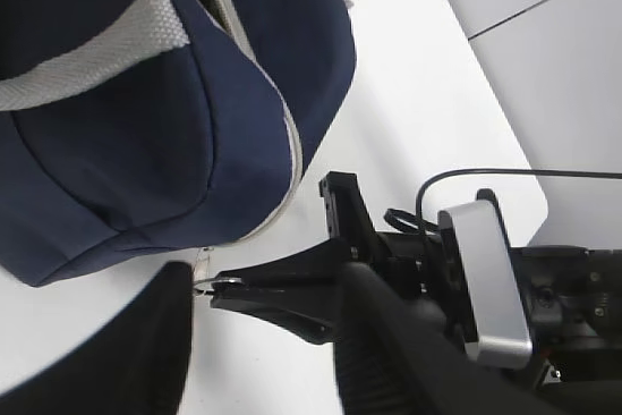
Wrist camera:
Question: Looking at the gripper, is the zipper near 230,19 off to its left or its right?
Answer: I'm going with left.

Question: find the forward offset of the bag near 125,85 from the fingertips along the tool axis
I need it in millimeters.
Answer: 96 mm.

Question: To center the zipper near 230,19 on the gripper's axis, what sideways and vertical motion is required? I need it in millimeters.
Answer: Go 17 mm left and 45 mm up.

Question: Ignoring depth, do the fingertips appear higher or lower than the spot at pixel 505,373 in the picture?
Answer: The fingertips are higher in the picture.

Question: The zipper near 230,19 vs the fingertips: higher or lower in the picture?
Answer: In the picture, the zipper near 230,19 appears higher than the fingertips.

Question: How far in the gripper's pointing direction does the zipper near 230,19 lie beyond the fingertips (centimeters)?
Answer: 17.0 cm or so.

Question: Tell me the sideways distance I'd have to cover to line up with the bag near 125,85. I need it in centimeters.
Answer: 5.1 cm left, approximately.

